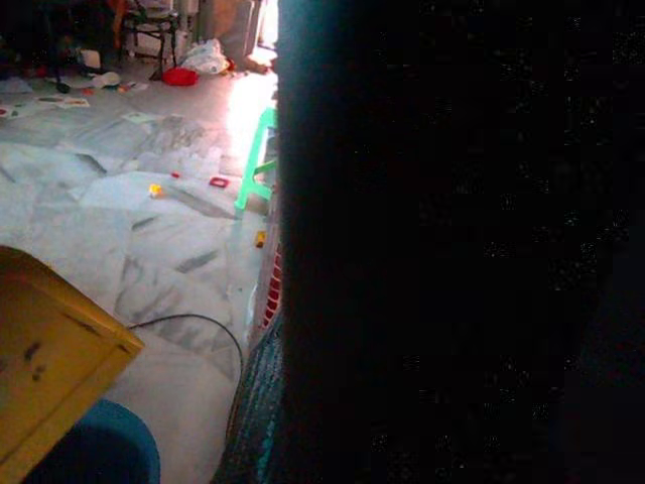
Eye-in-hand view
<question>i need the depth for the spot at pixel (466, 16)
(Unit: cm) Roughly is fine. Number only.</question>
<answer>5</answer>
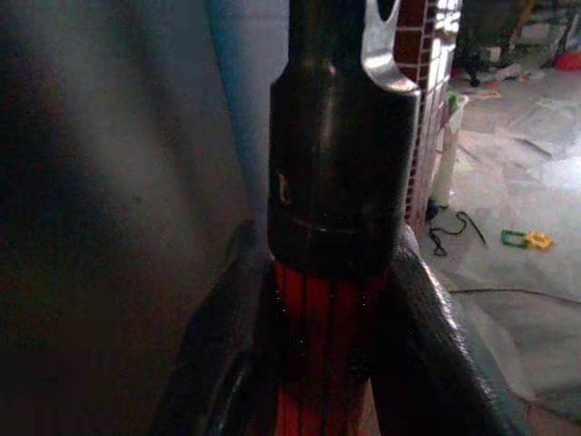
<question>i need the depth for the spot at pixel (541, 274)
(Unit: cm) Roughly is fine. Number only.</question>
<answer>103</answer>
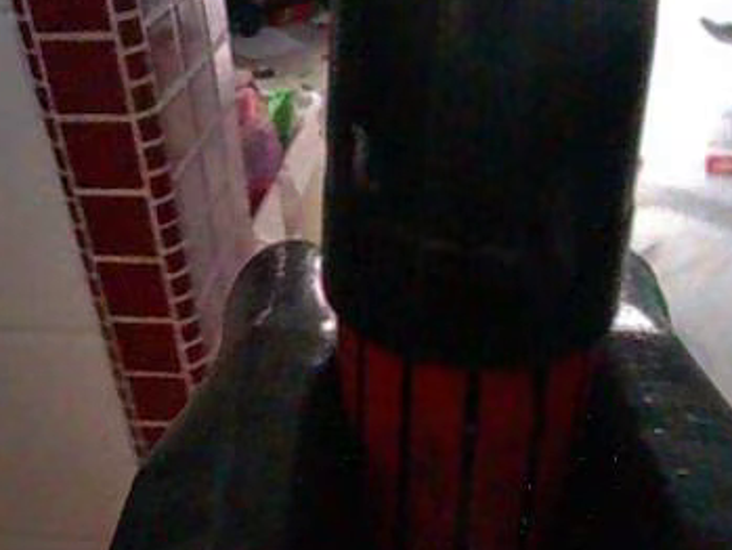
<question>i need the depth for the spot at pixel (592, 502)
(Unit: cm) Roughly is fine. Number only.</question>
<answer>7</answer>
